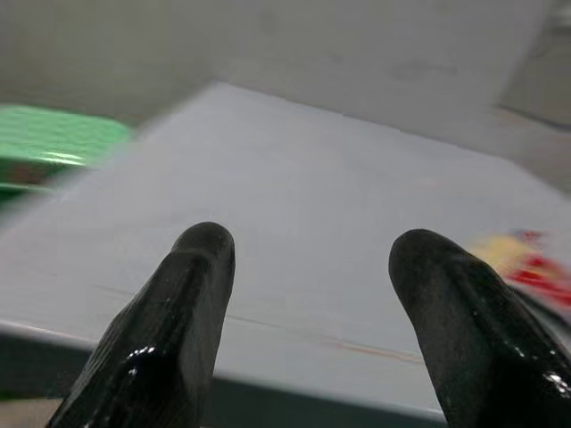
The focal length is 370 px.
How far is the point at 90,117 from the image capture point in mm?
829

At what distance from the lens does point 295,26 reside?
838 millimetres

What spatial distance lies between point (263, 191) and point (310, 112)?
0.506 meters

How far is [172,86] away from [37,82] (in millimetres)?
329

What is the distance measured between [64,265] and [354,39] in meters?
0.829

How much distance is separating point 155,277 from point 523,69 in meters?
1.066

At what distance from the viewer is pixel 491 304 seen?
6.5 centimetres

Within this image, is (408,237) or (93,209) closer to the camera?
(408,237)

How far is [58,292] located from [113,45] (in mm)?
841

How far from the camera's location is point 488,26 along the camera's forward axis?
0.841 m

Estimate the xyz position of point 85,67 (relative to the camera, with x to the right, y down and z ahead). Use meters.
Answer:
(-0.491, -0.357, 0.864)

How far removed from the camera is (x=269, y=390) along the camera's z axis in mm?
181

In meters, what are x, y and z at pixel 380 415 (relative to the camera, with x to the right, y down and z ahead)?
(0.048, 0.105, 0.190)

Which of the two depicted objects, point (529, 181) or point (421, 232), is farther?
point (529, 181)

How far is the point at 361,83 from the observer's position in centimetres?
89.1

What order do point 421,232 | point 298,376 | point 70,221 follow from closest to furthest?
point 421,232, point 298,376, point 70,221

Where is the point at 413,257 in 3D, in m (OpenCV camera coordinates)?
(0.032, 0.011, 0.093)

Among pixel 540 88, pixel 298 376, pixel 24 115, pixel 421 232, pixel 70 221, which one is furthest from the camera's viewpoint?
pixel 540 88

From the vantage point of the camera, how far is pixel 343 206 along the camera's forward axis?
1.288 feet

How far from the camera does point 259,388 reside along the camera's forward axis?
0.180 m

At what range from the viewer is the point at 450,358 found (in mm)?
72

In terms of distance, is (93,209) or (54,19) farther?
(54,19)
